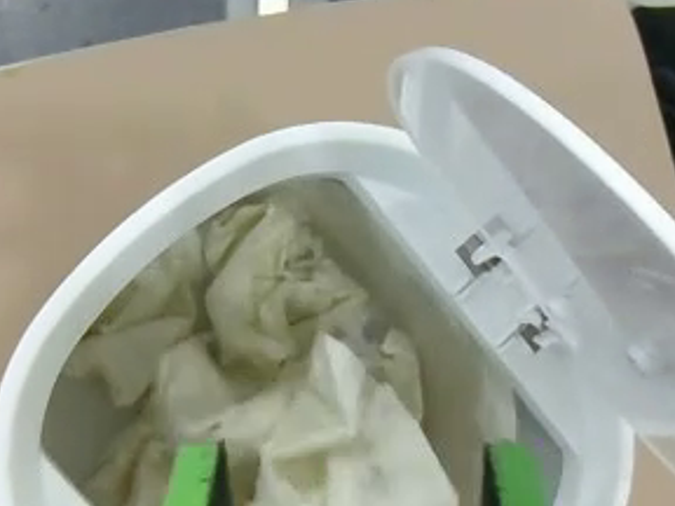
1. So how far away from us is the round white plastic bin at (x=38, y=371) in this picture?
Roughly 15.3 centimetres.
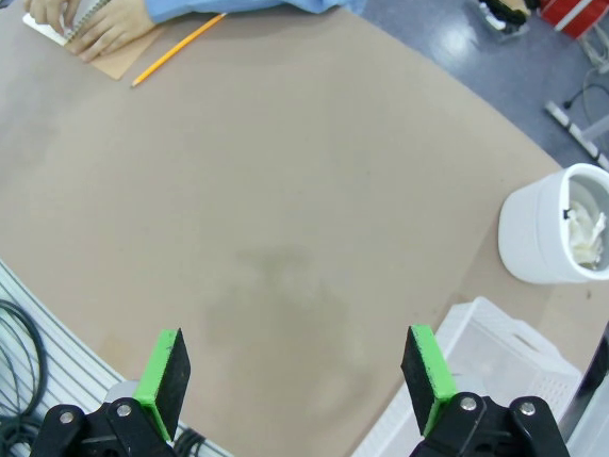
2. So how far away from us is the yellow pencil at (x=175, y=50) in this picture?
Roughly 48.1 centimetres.
